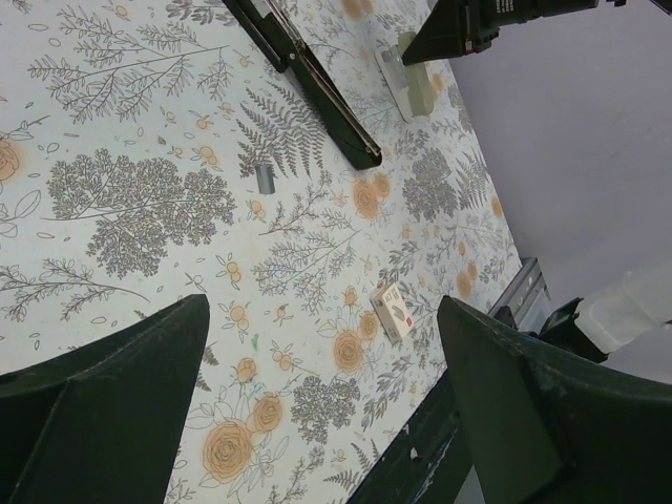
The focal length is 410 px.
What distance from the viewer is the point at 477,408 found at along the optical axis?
0.370 feet

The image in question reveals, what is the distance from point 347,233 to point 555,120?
1.596 ft

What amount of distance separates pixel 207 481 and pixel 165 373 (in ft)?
0.705

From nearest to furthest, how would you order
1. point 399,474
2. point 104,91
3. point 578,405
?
point 578,405
point 104,91
point 399,474

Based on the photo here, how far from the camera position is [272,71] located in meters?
0.404

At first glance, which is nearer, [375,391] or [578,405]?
[578,405]

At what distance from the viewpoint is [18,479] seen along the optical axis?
6.2 centimetres

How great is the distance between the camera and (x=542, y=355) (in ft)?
0.295

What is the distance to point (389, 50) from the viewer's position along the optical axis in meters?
0.542

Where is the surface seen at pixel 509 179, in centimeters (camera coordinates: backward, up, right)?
(-76.4, 14.3, 33.9)

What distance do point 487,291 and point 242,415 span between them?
0.458 m

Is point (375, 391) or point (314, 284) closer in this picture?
point (314, 284)

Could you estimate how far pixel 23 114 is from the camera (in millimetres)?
247

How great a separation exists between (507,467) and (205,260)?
261mm

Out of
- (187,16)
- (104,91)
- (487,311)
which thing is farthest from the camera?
(487,311)

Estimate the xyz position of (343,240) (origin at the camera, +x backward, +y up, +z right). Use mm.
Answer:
(-427, 15, 17)

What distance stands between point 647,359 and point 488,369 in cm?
84.3

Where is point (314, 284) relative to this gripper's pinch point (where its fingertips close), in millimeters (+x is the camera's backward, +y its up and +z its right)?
(-238, -8, -11)

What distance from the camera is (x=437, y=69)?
670 millimetres

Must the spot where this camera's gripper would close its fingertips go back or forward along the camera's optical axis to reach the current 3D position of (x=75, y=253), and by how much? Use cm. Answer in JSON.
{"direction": "forward", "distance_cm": 10.2}

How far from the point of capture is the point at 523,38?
2.192ft

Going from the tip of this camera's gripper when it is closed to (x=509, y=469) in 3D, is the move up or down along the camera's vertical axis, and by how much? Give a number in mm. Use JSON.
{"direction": "down", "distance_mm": 31}

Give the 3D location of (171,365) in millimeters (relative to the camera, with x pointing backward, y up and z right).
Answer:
(-114, -31, -43)

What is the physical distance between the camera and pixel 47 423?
0.064m

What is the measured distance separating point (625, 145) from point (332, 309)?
57.3cm

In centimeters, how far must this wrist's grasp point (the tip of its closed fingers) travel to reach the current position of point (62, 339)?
18.1

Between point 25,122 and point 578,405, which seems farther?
point 25,122
